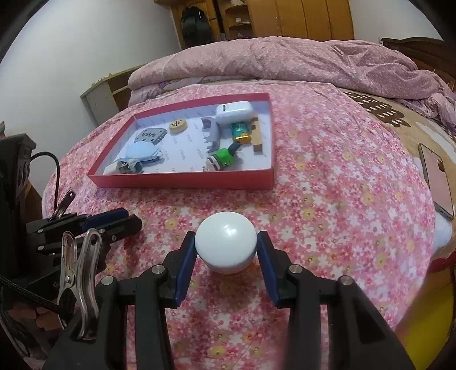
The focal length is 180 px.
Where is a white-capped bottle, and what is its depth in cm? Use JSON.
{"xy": [225, 243], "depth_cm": 10.3}
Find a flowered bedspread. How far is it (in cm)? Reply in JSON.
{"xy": [327, 185], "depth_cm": 16.2}
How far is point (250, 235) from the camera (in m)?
0.107
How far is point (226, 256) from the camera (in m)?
0.099
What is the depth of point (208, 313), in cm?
12.0
